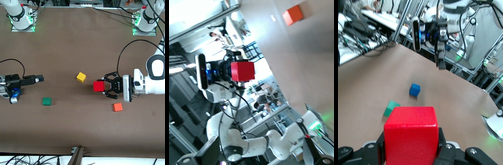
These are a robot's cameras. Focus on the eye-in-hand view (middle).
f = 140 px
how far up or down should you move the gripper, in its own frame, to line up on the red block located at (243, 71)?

Up: 8.1 cm

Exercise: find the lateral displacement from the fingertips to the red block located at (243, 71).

Left: 6.4 cm

